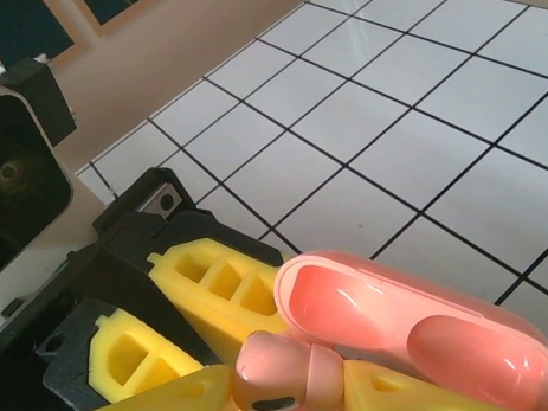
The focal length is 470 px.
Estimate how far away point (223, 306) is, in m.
0.123
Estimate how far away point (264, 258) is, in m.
0.132
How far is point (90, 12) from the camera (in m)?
0.618
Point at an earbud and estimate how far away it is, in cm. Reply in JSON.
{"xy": [287, 373], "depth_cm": 8.5}
